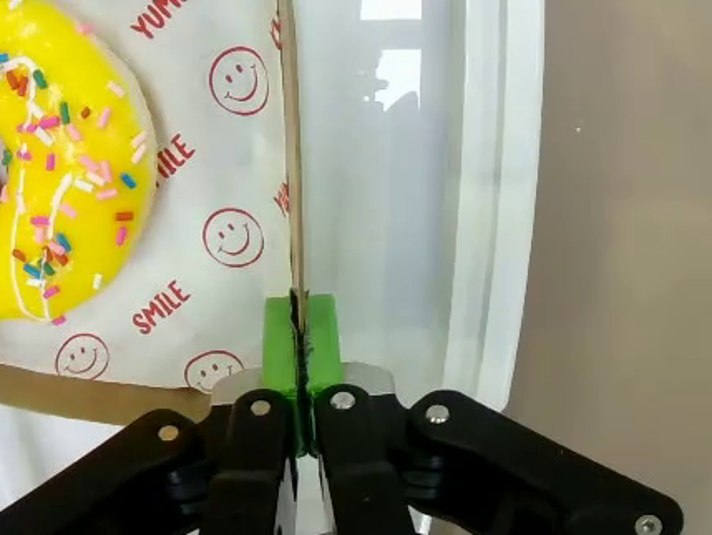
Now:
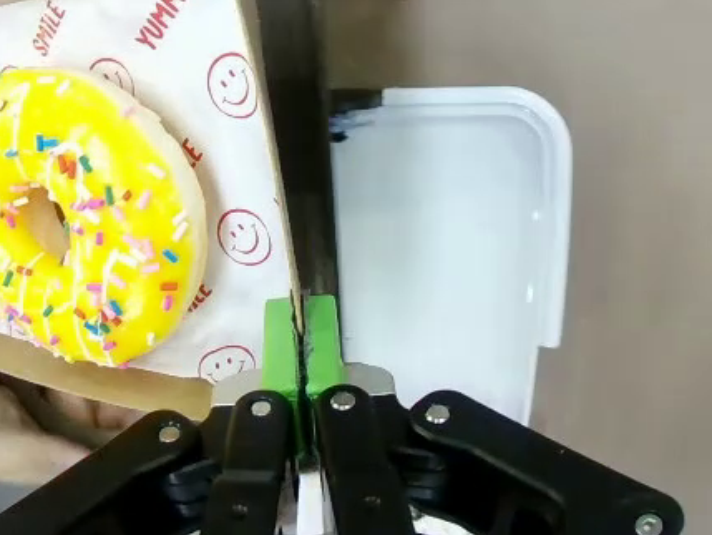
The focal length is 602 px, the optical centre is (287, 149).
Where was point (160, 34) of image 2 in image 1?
moved
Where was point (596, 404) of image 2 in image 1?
hidden
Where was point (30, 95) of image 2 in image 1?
moved
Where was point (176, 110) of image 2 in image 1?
moved
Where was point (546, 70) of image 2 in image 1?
out of view
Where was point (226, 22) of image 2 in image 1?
moved
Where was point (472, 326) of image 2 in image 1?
hidden
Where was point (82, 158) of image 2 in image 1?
moved
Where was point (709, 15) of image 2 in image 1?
out of view
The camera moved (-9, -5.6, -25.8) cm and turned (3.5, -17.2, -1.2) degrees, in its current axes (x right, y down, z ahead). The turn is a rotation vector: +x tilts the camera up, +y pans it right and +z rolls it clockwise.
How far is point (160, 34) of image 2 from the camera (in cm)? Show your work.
Same point in image 1: it moved, so can't triangulate
Depth ~ 17.0 cm
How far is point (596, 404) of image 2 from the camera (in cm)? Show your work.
Same point in image 1: hidden, so can't triangulate
Depth ~ 39.1 cm
